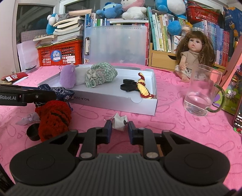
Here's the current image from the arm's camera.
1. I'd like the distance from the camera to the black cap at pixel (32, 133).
14 centimeters.
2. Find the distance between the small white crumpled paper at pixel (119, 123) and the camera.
14 centimeters.
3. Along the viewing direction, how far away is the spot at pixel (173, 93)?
29 centimeters.
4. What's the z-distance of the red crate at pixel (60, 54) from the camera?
60 centimeters.
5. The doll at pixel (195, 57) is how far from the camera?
38 centimeters.
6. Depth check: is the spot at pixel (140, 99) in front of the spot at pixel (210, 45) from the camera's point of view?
Yes.
